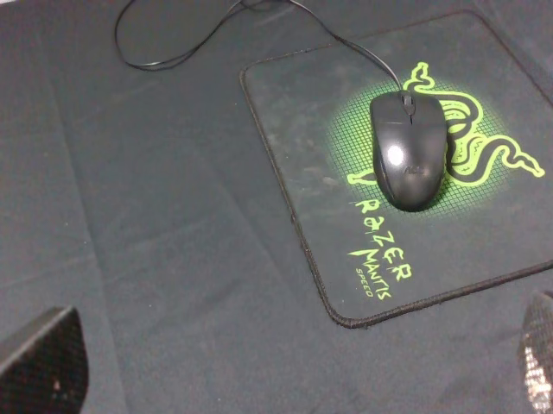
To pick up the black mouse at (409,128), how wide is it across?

Approximately 5.3 cm

